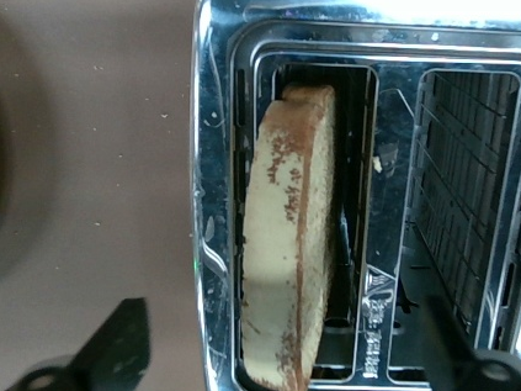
Q: Is a rightward sweep from the image centre the one that risks meeting the toaster?
A: yes
Q: Is nudging the toaster to the left in the camera frame the way to close the gap between it and the gripper?
A: yes
